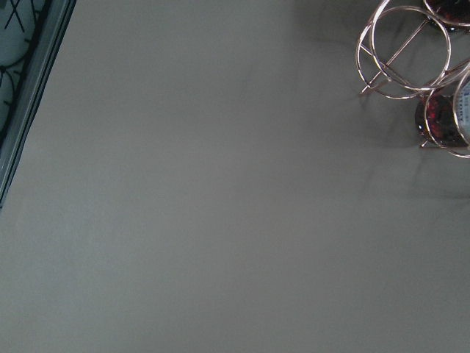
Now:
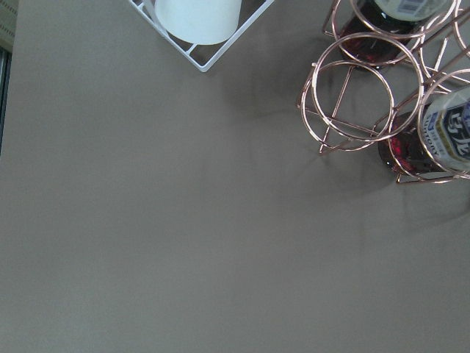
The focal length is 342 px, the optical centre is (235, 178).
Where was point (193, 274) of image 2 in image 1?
[207, 163]
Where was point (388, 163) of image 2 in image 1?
[419, 127]
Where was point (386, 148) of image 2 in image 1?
[422, 110]
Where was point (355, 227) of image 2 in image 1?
[364, 173]
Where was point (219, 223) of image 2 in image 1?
[245, 127]
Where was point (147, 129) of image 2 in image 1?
[210, 17]
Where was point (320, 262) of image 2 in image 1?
[320, 192]
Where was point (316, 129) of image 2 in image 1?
[366, 69]
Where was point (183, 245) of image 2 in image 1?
[206, 135]
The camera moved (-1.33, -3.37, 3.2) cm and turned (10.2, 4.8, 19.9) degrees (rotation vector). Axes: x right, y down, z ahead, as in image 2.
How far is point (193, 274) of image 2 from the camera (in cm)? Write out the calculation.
In image 1: (207, 163)
Lens distortion: small
Corrected for the turn = (207, 163) rotated by (-10.2, -4.8, -19.9) degrees = (185, 239)
Parallax in y = 239 - 274 = -35 px
Pixels from centre = 239 - 178 = 61 px
Depth = (focal length · move down - pixels from centre · move ahead) / parallax = (342 · (-3.37) - 61 · 3.2) / (-35) = (-1152.54 - 195.2) / (-35) = -1347.74 / (-35) = 38.5 cm
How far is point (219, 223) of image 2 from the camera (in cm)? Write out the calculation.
In image 1: (245, 127)
Lens distortion: small
Corrected for the turn = (245, 127) rotated by (-10.2, -4.8, -19.9) degrees = (209, 192)
Parallax in y = 192 - 223 = -31 px
Pixels from centre = 192 - 178 = 14 px
Depth = (focal length · move down - pixels from centre · move ahead) / parallax = (342 · (-3.37) - 14 · 3.2) / (-31) = (-1152.54 - 44.8) / (-31) = -1197.34 / (-31) = 38.6 cm
